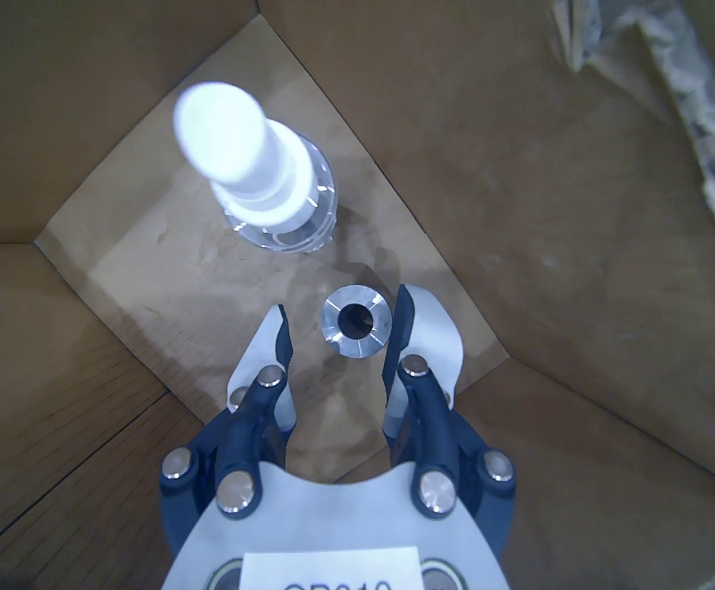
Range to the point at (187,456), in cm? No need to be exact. 7 cm
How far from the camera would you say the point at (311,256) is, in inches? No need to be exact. 7 in
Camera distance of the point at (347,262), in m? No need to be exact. 0.19 m
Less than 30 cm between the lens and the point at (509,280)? Yes
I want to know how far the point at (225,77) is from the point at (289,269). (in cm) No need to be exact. 13 cm
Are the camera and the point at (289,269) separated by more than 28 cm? No
